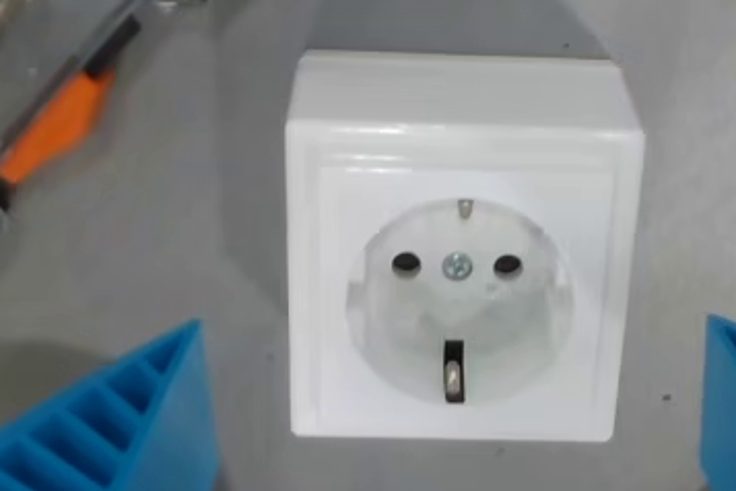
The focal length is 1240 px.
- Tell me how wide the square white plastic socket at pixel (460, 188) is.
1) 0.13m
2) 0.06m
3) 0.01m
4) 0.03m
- 2) 0.06m
